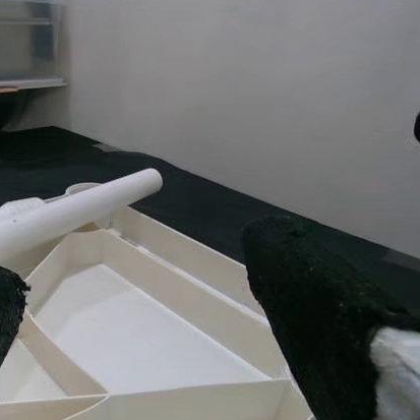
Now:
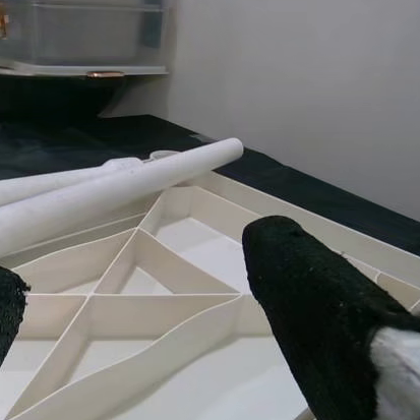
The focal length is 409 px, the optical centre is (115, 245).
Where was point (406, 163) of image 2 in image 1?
[282, 161]
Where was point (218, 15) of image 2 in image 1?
[106, 26]
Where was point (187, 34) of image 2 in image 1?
[80, 44]
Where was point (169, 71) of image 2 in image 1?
[67, 82]
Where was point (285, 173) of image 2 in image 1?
[180, 177]
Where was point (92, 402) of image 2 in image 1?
out of view
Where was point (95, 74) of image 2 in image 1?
out of view
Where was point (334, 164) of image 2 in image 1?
[223, 165]
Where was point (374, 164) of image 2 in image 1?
[257, 163]
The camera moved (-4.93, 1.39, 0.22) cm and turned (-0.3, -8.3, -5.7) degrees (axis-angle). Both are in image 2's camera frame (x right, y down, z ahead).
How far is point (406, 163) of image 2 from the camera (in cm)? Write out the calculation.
Match in image 1: (282, 161)
Lens distortion: too large to triangulate
Estimated depth ~ 46.5 cm
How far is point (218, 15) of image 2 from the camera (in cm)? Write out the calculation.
Match in image 1: (106, 26)
Lens distortion: too large to triangulate
Estimated depth ~ 63.0 cm
